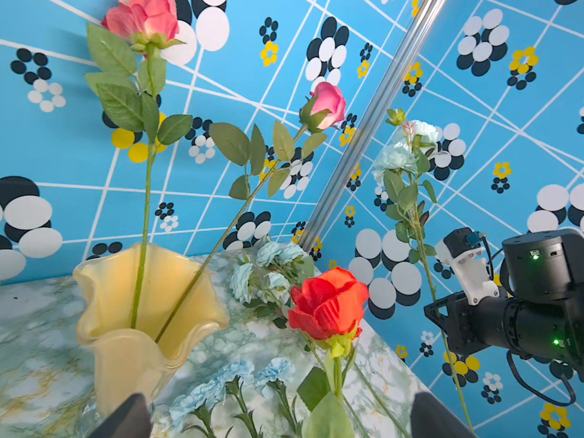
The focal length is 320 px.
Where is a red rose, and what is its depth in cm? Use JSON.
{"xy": [330, 298], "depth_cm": 27.2}
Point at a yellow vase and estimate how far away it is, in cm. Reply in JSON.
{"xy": [136, 366], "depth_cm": 29.5}
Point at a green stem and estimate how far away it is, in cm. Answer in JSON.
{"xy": [152, 147], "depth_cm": 37.4}
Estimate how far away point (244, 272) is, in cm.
68.2
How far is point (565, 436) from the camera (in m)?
0.628
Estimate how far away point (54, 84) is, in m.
0.396
